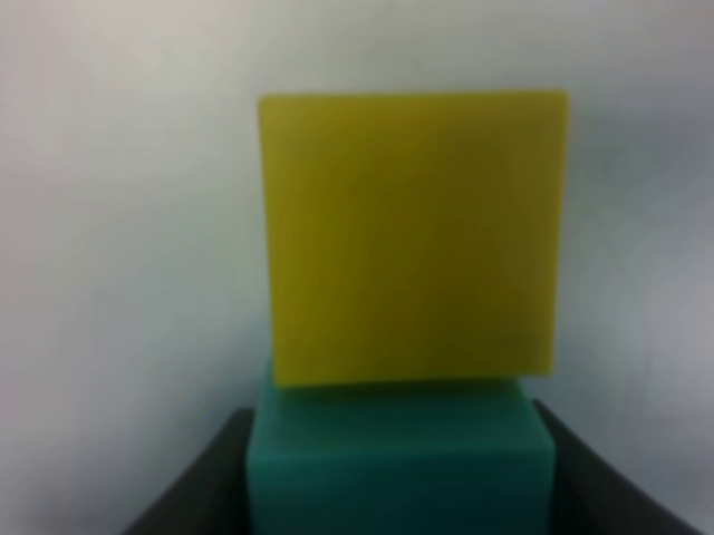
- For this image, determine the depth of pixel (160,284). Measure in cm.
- around 13.2 cm
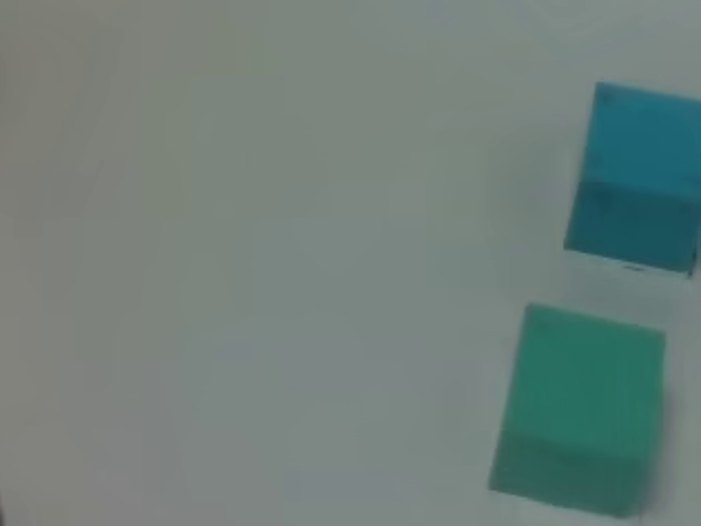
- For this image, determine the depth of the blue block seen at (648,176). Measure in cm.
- around 39.1 cm
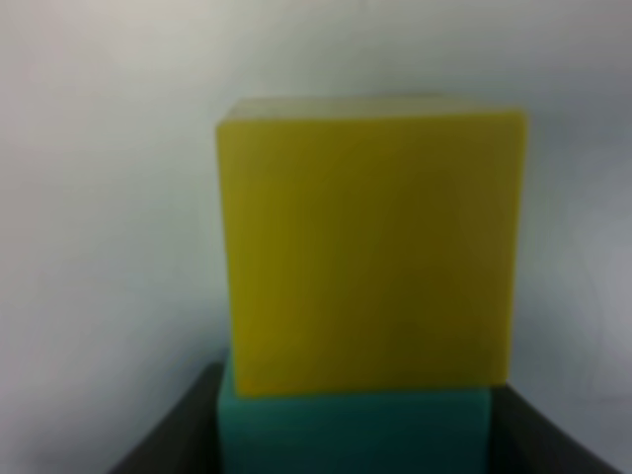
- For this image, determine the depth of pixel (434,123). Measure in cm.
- around 8.8 cm
